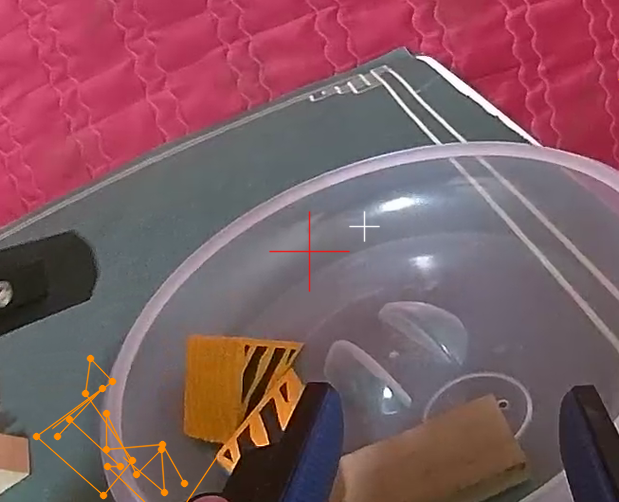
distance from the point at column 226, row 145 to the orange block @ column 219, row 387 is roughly 354 millimetres
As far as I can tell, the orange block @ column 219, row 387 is 223 millimetres from the camera.
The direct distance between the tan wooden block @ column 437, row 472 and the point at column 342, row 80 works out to 488 millimetres.
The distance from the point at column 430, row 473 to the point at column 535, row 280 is 108 millimetres.
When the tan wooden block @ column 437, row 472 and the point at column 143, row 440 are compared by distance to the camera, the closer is the tan wooden block @ column 437, row 472.
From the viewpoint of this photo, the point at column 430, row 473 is 159 millimetres away.
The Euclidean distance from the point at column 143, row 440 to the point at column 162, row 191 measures 334 millimetres.
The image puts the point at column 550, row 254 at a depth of 240 millimetres.
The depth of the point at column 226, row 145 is 541 millimetres.
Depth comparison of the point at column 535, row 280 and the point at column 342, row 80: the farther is the point at column 342, row 80.
